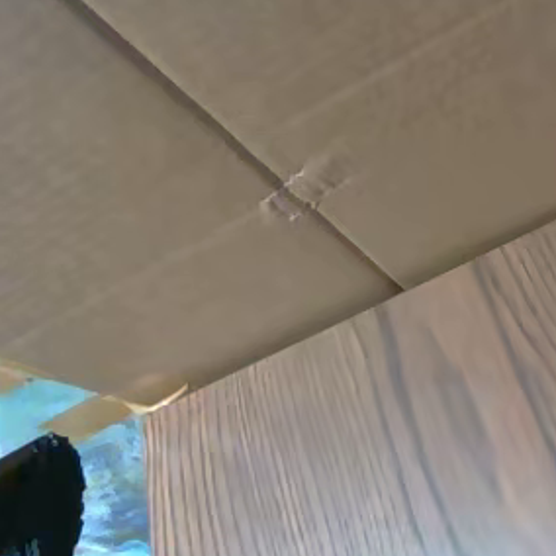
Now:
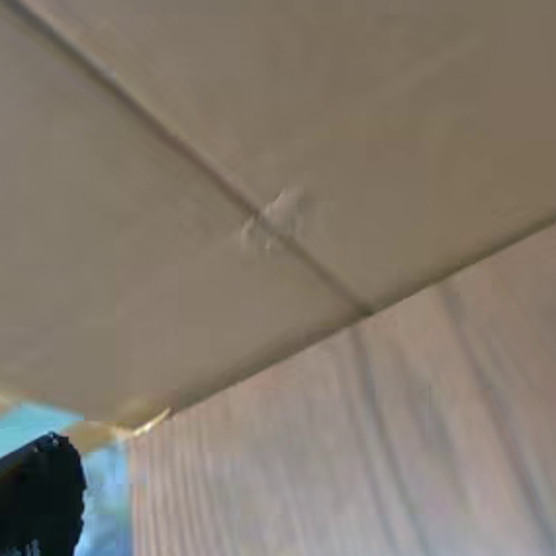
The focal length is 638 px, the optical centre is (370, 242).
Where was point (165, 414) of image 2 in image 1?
[182, 390]
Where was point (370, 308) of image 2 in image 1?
[402, 284]
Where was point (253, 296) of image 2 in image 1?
[275, 272]
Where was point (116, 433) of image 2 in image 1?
[132, 408]
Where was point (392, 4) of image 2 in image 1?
out of view
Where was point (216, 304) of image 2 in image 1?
[236, 279]
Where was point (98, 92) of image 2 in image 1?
[105, 47]
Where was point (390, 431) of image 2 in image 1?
[419, 416]
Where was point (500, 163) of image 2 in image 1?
[547, 131]
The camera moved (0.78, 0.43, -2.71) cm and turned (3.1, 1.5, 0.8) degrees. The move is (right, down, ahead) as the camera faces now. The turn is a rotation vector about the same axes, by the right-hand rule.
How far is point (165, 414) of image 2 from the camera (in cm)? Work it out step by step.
Match in image 1: (182, 390)
Lens distortion: small
With the camera's turn undone = (182, 390) rotated by (-3.1, -1.5, -0.8) degrees = (163, 431)
Shift in y = 431 - 414 = 17 px
Pixels from centre = 431 - 242 = 189 px
Depth = (focal length * move down - pixels from centre * move ahead) / shift = (638 * 0.43 - 189 * (-2.71)) / 17 = (274.34 - (-512.19)) / 17 = 786.53 / 17 = 46.3 cm
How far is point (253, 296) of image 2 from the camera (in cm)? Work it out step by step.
Match in image 1: (275, 272)
Lens distortion: small
With the camera's turn undone = (275, 272) rotated by (-3.1, -1.5, -0.8) degrees = (258, 308)
Shift in y = 308 - 296 = 12 px
Pixels from centre = 308 - 242 = 66 px
Depth = (focal length * move down - pixels from centre * move ahead) / shift = (638 * 0.43 - 66 * (-2.71)) / 12 = (274.34 - (-178.86)) / 12 = 453.2 / 12 = 37.8 cm
